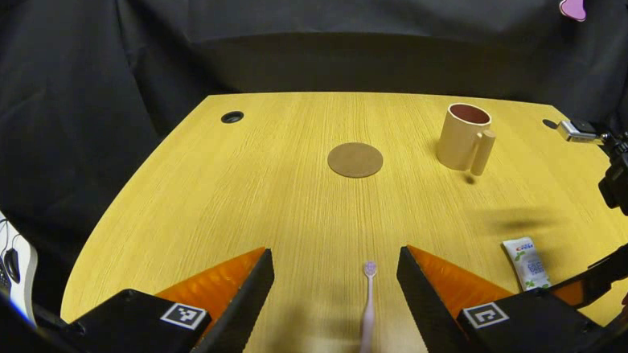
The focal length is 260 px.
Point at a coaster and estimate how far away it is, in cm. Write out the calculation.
Location: (354, 161)
Edge pixels: (327, 160), (383, 160)
Apparent size = 383 - 327 = 56 px
Real size ≈ 9.6 cm
Depth = focal length * real size / apparent size = 260 * 9.6 / 56 = 44.6 cm
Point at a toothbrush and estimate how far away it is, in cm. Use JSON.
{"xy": [367, 326], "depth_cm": 19.9}
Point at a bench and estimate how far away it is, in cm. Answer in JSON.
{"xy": [215, 194], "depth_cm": 35.9}
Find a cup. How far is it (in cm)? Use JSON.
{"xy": [464, 137], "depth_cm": 37.8}
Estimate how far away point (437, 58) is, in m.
0.64
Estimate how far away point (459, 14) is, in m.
0.55
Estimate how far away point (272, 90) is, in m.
0.71
